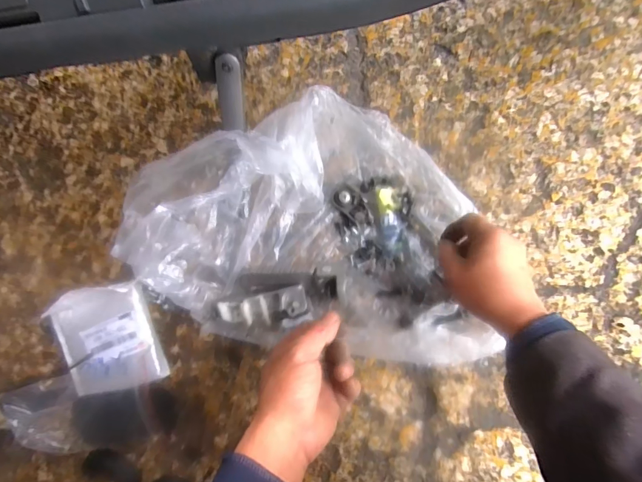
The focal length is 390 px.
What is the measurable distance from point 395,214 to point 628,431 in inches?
11.49

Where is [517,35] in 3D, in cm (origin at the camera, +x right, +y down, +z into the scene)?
(24.3, -25.3, 47.6)

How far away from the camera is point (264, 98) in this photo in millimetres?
513

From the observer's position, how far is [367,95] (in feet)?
1.631

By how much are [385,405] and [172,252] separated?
311mm

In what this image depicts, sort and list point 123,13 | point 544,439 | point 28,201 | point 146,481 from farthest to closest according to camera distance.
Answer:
point 28,201 > point 146,481 > point 544,439 > point 123,13

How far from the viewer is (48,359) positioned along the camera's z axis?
0.517 m

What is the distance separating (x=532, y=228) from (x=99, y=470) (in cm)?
61.8

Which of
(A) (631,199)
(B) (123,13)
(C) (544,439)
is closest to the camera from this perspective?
(B) (123,13)

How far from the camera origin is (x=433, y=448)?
1.481 ft

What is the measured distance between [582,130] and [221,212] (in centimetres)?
44.5

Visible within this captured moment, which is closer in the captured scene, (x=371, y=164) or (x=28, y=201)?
(x=371, y=164)

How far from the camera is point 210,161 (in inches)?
17.76

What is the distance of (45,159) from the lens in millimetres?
551

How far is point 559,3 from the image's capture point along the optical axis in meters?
0.472

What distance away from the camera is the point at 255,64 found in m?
0.520

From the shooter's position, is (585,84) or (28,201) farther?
(28,201)

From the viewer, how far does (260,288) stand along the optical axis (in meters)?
0.483

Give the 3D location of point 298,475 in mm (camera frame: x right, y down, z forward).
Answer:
(-17, 178, 293)

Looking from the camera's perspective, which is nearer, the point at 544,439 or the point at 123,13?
the point at 123,13

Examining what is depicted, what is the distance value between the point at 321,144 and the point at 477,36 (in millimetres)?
239

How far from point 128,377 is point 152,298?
0.102m

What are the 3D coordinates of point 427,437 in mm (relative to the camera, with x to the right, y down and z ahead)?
(125, 232, 454)
